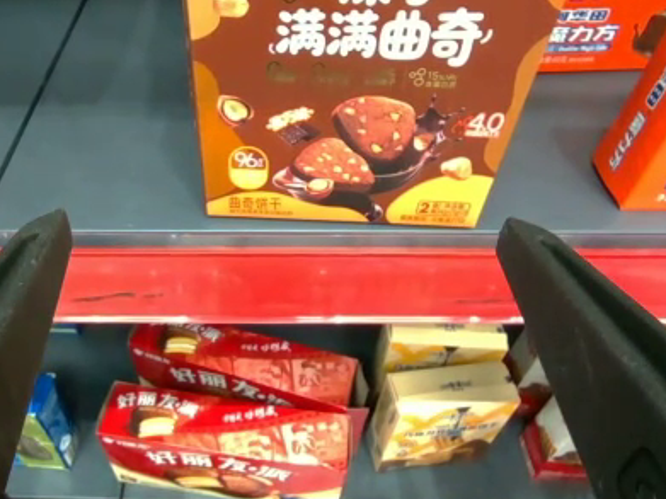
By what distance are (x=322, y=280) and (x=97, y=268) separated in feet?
0.373

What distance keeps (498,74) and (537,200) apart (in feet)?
0.345

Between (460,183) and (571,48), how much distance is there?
0.595 ft

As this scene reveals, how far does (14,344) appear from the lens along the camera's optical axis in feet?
0.276

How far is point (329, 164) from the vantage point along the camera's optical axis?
0.830 feet

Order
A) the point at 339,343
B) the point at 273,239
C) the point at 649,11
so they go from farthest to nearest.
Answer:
the point at 339,343 > the point at 649,11 > the point at 273,239

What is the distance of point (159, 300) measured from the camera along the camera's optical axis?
28.1cm

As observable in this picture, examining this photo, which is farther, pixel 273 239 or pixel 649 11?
pixel 649 11

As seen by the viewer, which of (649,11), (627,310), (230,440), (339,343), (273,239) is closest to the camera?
(627,310)

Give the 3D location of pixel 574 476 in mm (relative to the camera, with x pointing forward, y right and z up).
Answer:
(629, 250, -238)

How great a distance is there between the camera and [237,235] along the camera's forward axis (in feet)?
0.895

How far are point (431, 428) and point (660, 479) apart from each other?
1.671ft

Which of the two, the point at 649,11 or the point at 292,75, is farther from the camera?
the point at 649,11

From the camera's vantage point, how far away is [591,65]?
39.4 cm

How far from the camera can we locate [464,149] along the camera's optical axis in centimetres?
24.9

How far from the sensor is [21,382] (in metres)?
0.087

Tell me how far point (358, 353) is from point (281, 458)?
6.09 inches

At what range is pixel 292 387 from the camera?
0.541 metres

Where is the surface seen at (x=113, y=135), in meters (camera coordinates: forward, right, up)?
(0.325, -0.133, 0.070)

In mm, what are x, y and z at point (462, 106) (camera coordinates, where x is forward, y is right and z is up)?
(233, 50, 57)

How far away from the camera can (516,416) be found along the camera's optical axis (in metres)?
0.663

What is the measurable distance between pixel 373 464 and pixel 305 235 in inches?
16.63

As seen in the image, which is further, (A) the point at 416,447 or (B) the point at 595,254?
(A) the point at 416,447
